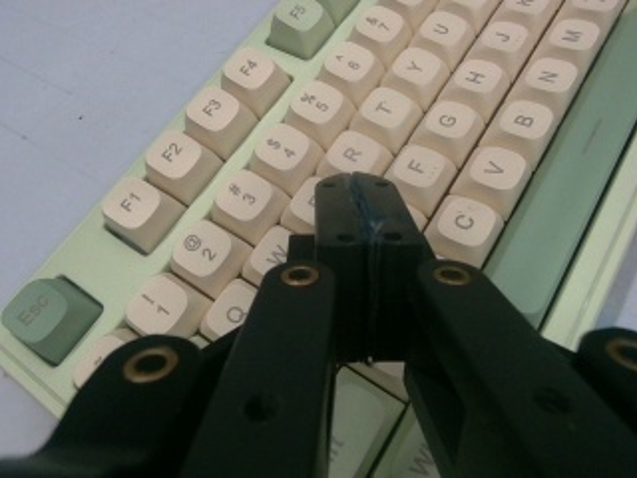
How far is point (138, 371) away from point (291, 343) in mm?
22

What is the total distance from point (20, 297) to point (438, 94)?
0.441 ft

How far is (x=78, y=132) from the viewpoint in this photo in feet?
0.65

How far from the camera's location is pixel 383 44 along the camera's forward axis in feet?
0.46

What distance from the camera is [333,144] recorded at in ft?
0.42

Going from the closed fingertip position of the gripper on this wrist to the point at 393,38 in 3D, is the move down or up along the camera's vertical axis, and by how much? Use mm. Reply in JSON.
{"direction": "up", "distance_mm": 61}

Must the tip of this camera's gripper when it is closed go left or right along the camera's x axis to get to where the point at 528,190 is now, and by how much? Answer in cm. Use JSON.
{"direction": "right", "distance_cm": 5.1}

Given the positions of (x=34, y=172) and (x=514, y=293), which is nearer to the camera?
(x=514, y=293)

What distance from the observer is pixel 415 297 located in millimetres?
80

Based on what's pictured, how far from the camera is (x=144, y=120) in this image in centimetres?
19.5

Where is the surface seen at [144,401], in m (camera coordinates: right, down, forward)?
(-0.023, 0.021, 0.056)

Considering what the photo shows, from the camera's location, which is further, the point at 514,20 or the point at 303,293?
the point at 514,20

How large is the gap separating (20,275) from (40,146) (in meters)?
0.07

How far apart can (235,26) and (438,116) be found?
132 mm

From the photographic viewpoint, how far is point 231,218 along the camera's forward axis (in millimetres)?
121

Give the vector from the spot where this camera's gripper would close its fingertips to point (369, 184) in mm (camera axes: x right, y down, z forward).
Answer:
(5, -9, -4)

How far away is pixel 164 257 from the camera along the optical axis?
12.6cm

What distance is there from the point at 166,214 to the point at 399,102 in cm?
7.7

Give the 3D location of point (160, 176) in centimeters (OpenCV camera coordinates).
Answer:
(-4.6, -1.8, 12.8)

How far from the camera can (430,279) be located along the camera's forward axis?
7.6cm

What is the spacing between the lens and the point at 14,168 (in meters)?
0.20

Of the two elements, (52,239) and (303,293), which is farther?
(52,239)

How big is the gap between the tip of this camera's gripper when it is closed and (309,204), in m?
0.02

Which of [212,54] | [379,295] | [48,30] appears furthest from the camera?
[48,30]

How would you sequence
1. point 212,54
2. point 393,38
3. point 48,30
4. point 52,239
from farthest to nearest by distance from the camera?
point 48,30, point 212,54, point 52,239, point 393,38

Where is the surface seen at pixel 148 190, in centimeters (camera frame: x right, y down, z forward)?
(-4.9, -1.4, 12.6)

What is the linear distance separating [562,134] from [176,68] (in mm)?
169
